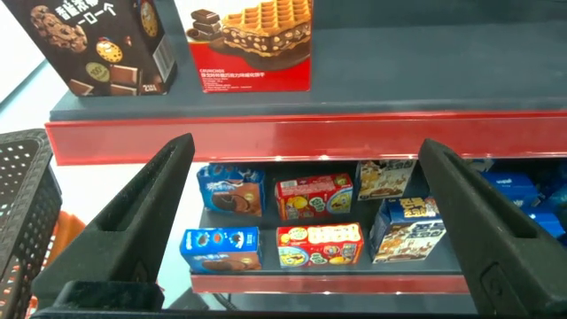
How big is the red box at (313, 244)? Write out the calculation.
Actual size ≈ 14.4 cm
Opposite edges: (279, 247), (363, 242)
Apparent size = √((363 - 279)² + (247 - 242)²) = 84 px
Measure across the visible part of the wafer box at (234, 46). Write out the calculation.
Actual size ≈ 9.5 cm
Opposite edges: (189, 46), (310, 46)
Apparent size = 310 - 189 = 121 px
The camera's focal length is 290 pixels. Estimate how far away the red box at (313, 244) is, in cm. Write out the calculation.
Distance from the camera = focal length × actual size / apparent size = 290 × 14.4 / 84 = 49.7 cm
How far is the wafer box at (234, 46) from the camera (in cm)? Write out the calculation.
Distance from the camera = focal length × actual size / apparent size = 290 × 9.5 / 121 = 22.8 cm
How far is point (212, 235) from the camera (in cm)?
50.7
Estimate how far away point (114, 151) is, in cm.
25.2
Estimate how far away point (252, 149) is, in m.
0.251
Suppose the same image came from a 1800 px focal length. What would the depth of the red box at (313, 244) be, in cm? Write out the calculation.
Distance from the camera = focal length × actual size / apparent size = 1800 × 14.4 / 84 = 308.6 cm
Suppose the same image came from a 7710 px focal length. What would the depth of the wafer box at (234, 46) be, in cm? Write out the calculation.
Distance from the camera = focal length × actual size / apparent size = 7710 × 9.5 / 121 = 605.3 cm
